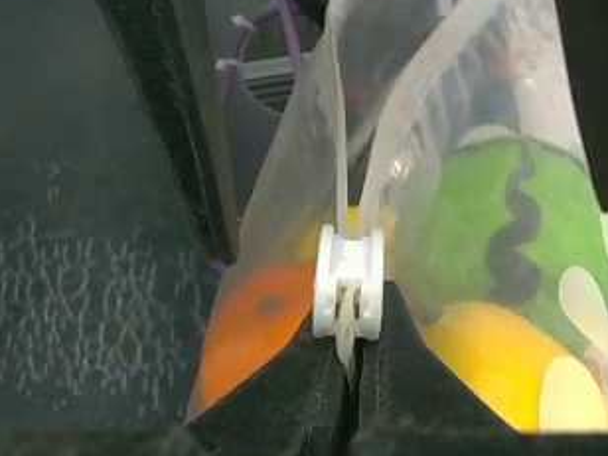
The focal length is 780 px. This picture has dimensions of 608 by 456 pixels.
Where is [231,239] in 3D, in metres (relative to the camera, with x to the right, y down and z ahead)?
(-0.011, 0.002, 0.122)

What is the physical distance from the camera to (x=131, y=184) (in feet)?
1.781

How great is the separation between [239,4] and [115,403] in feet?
0.928

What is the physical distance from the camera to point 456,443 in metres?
0.033

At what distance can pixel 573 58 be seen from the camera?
0.412ft

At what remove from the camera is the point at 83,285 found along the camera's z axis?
531 millimetres

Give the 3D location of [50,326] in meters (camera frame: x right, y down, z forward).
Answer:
(-0.163, 0.064, 0.530)

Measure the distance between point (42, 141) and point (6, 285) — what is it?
0.105 meters

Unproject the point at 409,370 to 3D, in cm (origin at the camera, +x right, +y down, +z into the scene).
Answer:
(1.3, 1.7, 9.5)

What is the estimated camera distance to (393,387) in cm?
8.9

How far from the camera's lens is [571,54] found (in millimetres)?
127

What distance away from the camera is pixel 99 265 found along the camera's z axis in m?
0.532

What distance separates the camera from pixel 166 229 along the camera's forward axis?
0.524 metres

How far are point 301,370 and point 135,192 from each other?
45.9 centimetres

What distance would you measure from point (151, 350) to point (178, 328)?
22 mm

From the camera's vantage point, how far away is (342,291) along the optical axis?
0.118 meters
